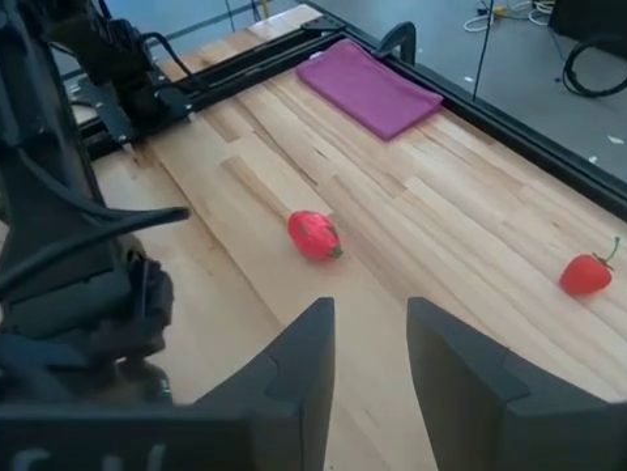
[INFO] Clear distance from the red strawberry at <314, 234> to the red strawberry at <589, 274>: 0.24 m
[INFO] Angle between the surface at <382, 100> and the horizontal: 3 deg
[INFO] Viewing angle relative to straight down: 37 deg
